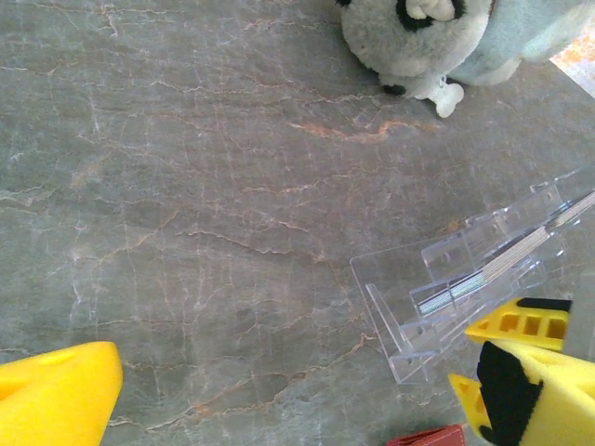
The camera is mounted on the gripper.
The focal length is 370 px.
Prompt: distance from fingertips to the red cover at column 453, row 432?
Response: 24.4 centimetres

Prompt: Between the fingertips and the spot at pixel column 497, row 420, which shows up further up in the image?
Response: the fingertips

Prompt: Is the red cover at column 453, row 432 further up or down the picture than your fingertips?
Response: down

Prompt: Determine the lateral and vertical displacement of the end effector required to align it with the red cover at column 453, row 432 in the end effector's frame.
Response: right 11.7 centimetres / down 18.6 centimetres

